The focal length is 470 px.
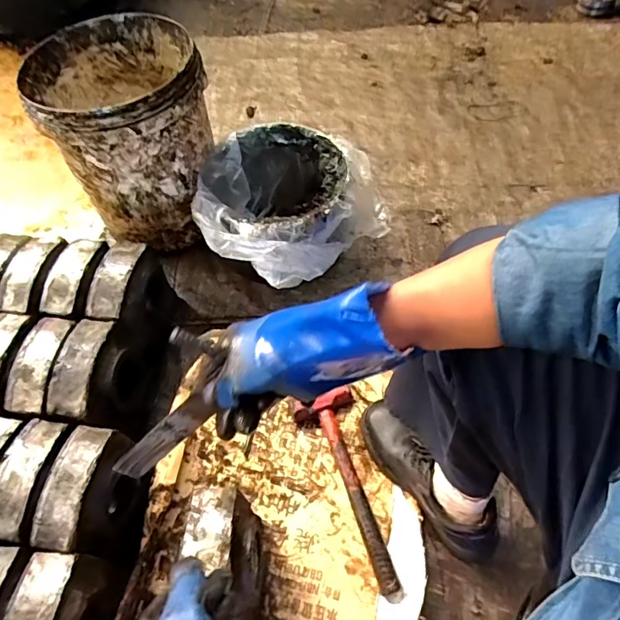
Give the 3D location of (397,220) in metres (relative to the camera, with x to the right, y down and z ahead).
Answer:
(0.186, -0.191, 1.000)

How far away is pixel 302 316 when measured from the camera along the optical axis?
1.218 ft

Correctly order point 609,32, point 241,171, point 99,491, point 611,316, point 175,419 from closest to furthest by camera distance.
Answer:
point 611,316
point 175,419
point 99,491
point 241,171
point 609,32

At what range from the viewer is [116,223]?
0.91 metres

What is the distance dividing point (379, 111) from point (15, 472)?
1046mm

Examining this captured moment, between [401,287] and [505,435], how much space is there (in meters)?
0.18

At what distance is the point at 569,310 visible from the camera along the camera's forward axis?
12.91 inches

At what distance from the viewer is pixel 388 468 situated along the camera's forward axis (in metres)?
0.74

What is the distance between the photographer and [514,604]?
0.65m

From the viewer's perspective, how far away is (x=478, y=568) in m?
0.68

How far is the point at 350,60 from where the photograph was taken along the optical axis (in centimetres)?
124.6

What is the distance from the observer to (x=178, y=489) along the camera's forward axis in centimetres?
74.3

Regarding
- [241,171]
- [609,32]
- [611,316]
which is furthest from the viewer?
[609,32]

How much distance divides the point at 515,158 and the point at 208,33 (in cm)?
94.9

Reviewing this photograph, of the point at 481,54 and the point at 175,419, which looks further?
the point at 481,54

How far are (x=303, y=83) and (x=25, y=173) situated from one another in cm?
74.0

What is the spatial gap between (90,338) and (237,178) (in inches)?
16.30

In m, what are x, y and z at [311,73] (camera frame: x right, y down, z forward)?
(0.004, -0.621, 1.244)

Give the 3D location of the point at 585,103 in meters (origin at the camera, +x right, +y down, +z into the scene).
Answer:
(0.613, -0.460, 1.058)

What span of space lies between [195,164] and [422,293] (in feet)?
2.07

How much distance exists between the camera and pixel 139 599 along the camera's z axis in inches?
24.90

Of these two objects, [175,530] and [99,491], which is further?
[175,530]

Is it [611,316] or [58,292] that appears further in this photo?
[58,292]
